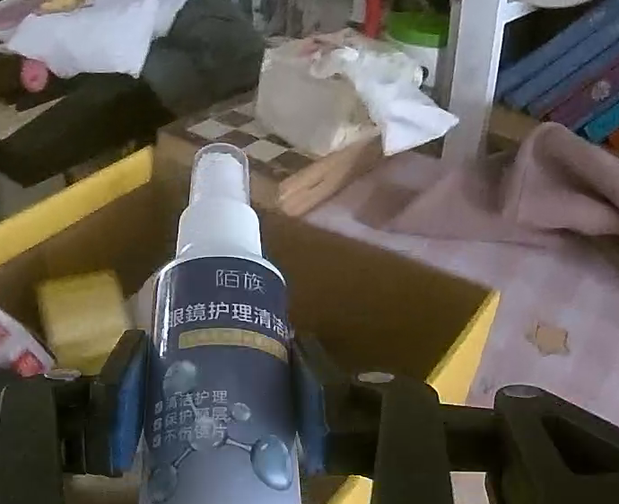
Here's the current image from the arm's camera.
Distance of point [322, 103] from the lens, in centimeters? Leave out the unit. 54.1
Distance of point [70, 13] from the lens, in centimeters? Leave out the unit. 74.0
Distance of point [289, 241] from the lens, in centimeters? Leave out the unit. 38.4
